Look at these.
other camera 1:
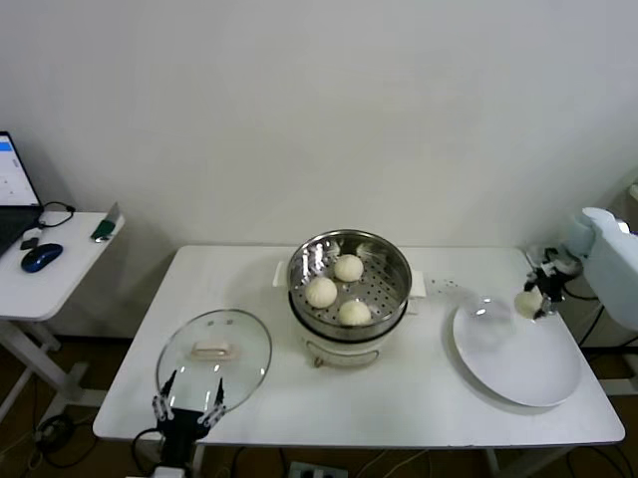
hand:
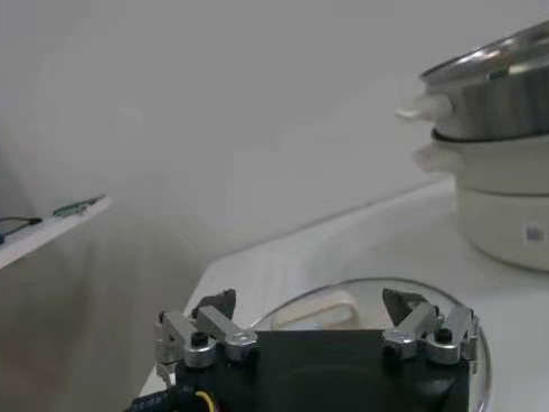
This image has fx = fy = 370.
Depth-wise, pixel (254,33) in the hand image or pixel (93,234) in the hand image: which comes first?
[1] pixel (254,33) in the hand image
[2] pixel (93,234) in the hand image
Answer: 1
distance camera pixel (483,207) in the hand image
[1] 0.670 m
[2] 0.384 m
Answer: 2
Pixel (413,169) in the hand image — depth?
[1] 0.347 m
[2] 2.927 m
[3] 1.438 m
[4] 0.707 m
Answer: 4
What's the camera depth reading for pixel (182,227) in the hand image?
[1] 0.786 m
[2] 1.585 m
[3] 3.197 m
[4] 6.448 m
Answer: 1
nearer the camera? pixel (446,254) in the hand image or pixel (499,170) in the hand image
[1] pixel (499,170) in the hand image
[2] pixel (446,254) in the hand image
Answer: 1
